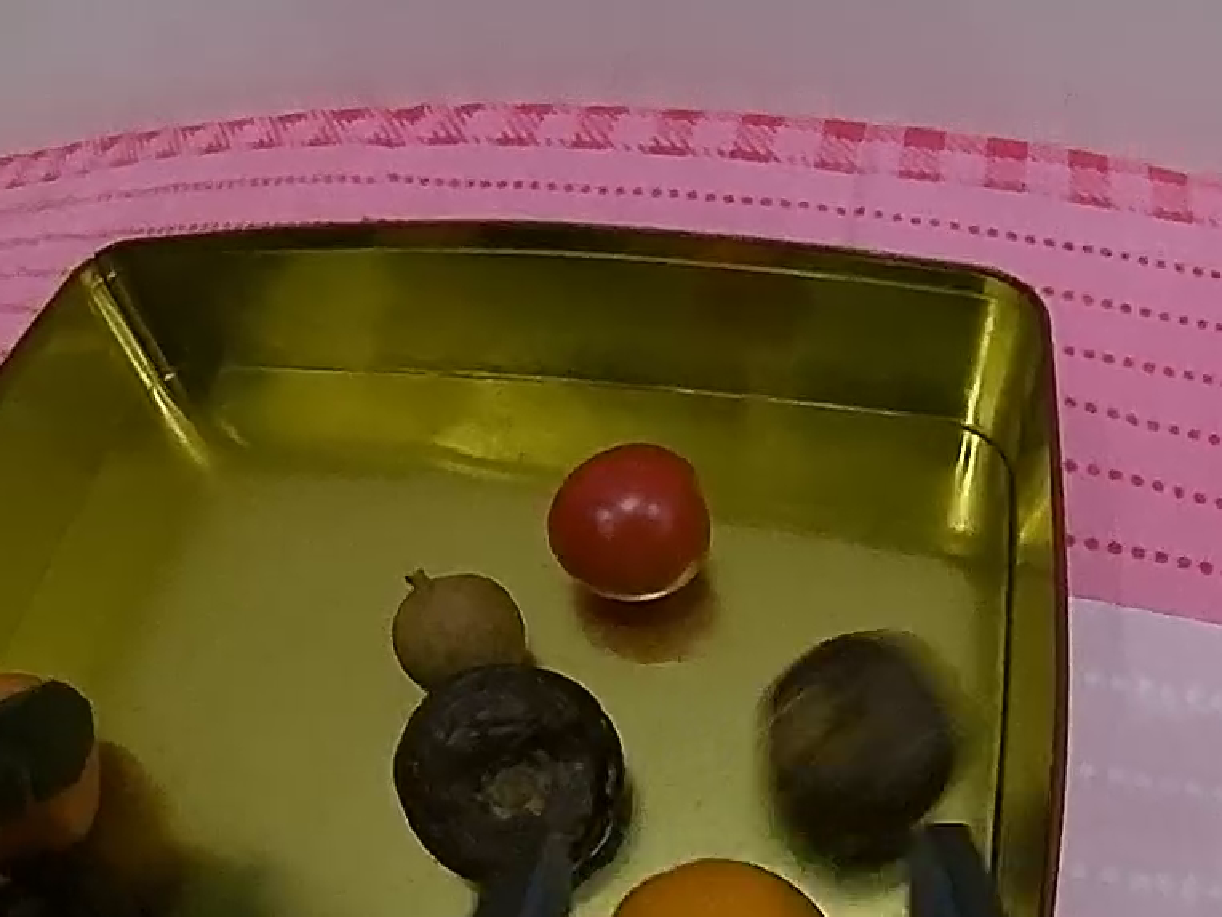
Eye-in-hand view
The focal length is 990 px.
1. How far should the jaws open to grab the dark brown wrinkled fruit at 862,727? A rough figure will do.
32 millimeters or so.
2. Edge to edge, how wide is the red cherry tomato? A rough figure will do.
Around 31 millimeters, I'd say.
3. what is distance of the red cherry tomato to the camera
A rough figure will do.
The depth is 181 millimeters.
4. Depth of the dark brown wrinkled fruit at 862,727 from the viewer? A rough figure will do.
Estimated at 161 millimeters.
